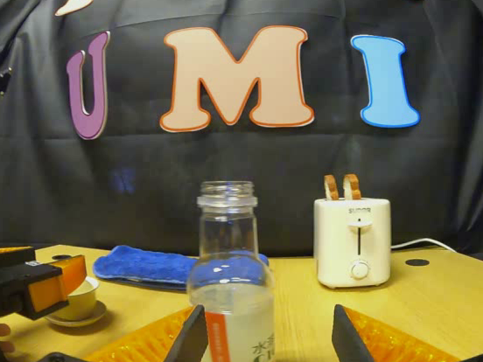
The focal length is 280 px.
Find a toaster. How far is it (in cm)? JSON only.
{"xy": [353, 240], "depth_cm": 43.8}
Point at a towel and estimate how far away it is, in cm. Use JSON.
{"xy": [142, 266], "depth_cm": 46.1}
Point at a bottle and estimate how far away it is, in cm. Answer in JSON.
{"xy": [234, 305], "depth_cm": 16.4}
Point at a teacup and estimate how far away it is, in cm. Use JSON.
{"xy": [78, 299], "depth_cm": 25.4}
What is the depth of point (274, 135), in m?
0.646
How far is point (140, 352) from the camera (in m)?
0.089
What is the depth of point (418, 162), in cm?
64.3
